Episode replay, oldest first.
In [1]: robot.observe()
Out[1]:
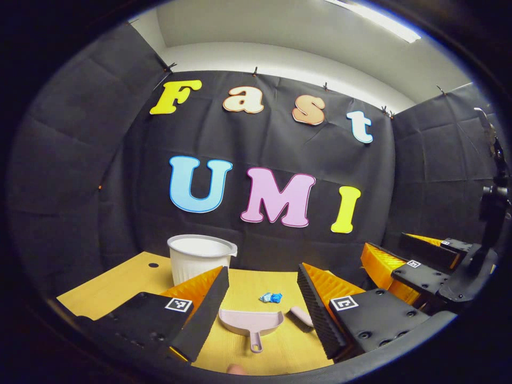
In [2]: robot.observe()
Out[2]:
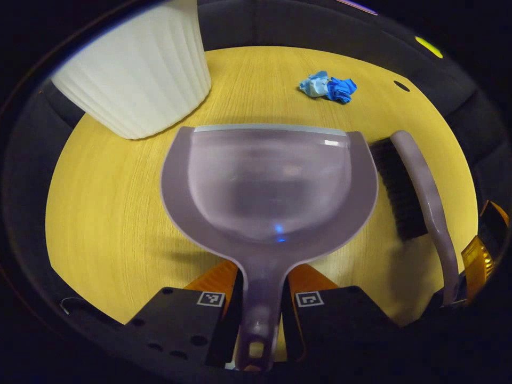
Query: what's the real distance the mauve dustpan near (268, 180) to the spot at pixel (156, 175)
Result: 0.150 meters.
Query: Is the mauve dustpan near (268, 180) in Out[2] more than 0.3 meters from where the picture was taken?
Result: Nope.
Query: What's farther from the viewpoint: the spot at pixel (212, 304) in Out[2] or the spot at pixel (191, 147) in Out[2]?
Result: The spot at pixel (191, 147) in Out[2].
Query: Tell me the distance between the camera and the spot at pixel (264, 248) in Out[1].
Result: 0.765 meters.
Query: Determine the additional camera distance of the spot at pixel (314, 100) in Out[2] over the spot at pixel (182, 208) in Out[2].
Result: 0.079 meters.
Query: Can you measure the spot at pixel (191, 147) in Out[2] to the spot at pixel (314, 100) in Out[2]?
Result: 0.204 meters.
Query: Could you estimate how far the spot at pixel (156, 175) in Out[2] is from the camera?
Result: 0.200 meters.
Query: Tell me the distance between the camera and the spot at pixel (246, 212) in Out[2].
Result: 0.166 meters.
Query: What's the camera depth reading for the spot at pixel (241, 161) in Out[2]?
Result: 0.177 meters.
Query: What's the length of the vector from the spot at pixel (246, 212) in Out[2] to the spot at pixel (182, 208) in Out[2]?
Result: 0.062 meters.
